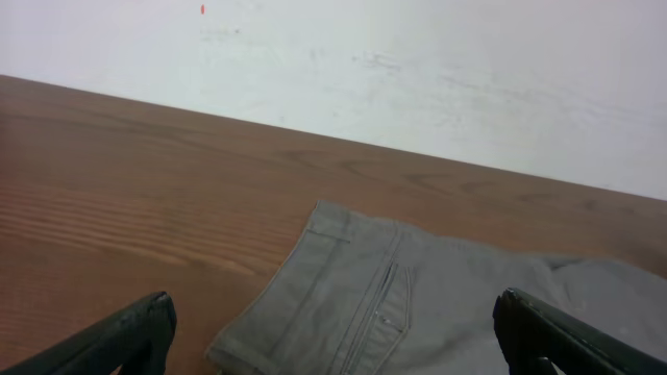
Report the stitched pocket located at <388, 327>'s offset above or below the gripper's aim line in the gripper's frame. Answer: Shift 0.168 m down.
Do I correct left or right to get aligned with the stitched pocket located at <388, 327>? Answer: Hmm, right.
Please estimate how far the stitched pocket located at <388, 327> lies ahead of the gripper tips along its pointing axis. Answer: 0.141 m along the approach axis.
